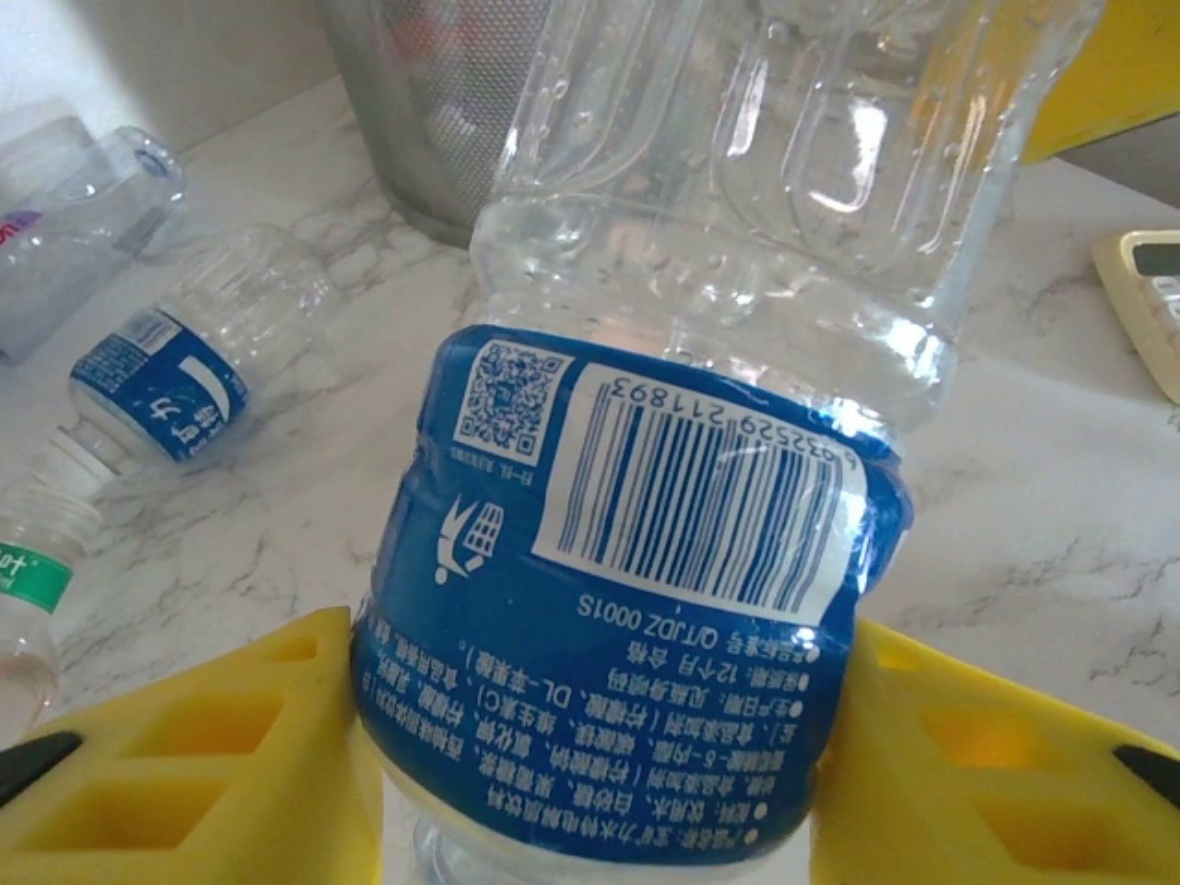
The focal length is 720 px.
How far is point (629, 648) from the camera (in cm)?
6.6
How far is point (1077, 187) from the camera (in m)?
0.48
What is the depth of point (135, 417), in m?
0.32
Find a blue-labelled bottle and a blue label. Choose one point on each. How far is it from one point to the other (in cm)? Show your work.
Blue-labelled bottle: pixel (649, 515), depth ≈ 6.6 cm
Blue label: pixel (633, 548), depth ≈ 6.6 cm
Difference across the image ≈ 0.3 cm
Depth difference = 6.6 − 6.6 = 0.0 cm
Total distance = √(difference across the image² + depth difference²) = √(0.3² + 0.0²) = 0.3 cm
